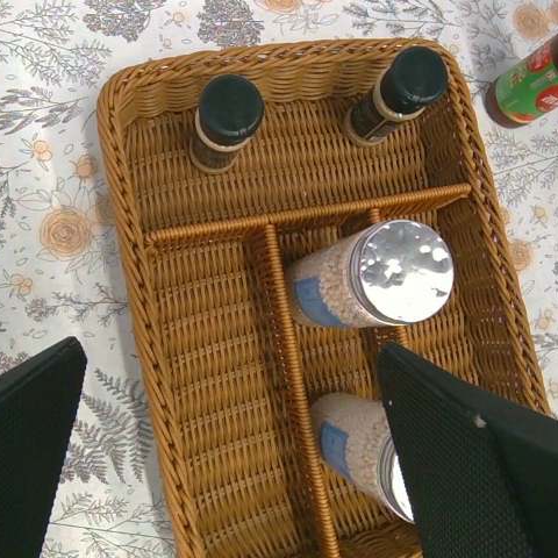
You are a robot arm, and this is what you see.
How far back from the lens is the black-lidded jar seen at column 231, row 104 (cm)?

around 30.8 centimeters

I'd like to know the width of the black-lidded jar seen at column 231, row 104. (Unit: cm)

around 3.7 centimeters

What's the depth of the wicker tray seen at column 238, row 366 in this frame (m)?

around 0.399 meters

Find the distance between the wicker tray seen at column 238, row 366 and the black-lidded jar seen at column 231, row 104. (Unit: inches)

around 7.8 inches

